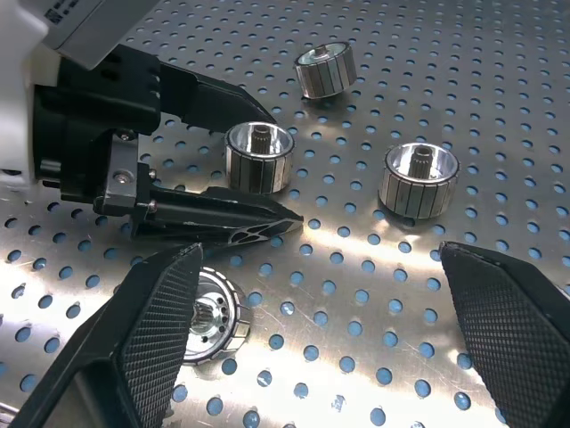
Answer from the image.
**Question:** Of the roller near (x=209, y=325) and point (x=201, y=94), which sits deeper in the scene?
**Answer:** Point (x=201, y=94) is the more distant one.

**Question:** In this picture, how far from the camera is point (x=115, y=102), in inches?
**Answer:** Depth: 5.0 inches.

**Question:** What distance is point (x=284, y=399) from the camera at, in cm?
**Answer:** It's 14.3 centimetres away.

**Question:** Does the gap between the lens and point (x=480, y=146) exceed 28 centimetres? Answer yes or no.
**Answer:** no

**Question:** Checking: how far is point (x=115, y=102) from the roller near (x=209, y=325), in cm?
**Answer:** Roughly 9.4 centimetres.

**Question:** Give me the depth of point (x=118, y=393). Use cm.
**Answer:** Depth: 5.9 centimetres.

